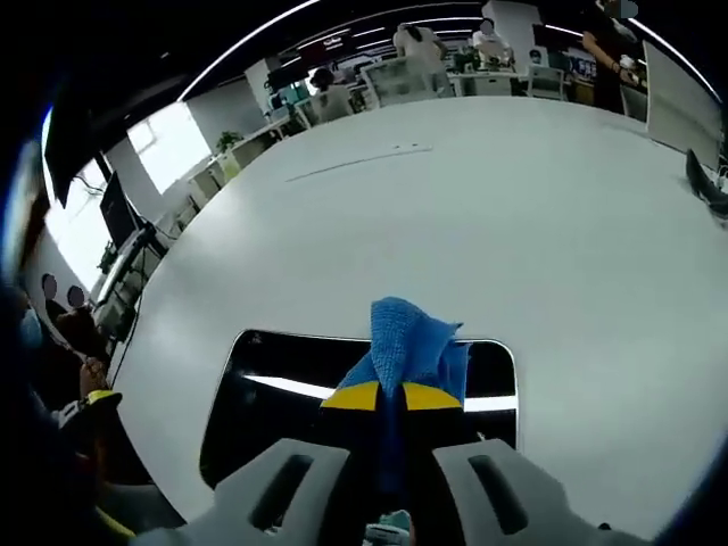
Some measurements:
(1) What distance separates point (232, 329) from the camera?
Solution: 21.5 cm
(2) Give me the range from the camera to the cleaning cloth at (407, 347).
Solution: 11.2 cm
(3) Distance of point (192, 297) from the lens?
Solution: 28.6 cm
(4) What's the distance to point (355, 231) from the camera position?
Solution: 25.8 cm
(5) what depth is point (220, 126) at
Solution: 335.6 cm
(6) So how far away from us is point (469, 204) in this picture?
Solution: 23.8 cm
